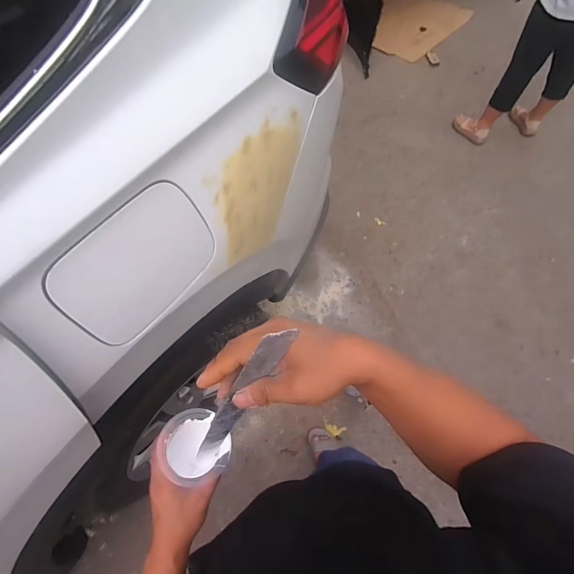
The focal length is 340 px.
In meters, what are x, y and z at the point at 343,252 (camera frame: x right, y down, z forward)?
(0.284, -0.174, 1.721)

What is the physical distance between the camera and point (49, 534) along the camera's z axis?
0.593 m

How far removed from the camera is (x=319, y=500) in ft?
1.557

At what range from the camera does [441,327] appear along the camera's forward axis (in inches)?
61.91

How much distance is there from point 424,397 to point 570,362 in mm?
1644

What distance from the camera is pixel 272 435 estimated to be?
4.287 ft

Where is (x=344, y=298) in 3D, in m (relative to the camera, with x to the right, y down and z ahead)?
(0.272, 0.055, 1.603)

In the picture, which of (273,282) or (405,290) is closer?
(273,282)

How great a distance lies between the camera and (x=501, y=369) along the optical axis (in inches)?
56.43

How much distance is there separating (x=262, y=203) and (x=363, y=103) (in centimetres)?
207.9

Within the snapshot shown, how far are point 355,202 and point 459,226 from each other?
570 millimetres

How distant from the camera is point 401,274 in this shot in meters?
1.639

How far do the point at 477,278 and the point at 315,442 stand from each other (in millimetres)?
1135

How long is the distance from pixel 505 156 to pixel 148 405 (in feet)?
7.513

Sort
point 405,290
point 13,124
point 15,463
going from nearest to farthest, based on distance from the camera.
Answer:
point 13,124, point 15,463, point 405,290

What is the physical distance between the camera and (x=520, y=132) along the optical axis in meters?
2.176

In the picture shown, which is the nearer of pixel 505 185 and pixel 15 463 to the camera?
pixel 15 463

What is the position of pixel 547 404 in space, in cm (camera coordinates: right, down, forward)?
(106.6, 48.1, 139.6)

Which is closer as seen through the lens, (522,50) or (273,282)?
(273,282)

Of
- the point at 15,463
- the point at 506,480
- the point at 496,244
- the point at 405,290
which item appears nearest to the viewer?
the point at 506,480

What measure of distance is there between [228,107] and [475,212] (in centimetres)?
173.8

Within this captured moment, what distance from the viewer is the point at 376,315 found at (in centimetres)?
155.4

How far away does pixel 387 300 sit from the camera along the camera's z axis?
62.74 inches
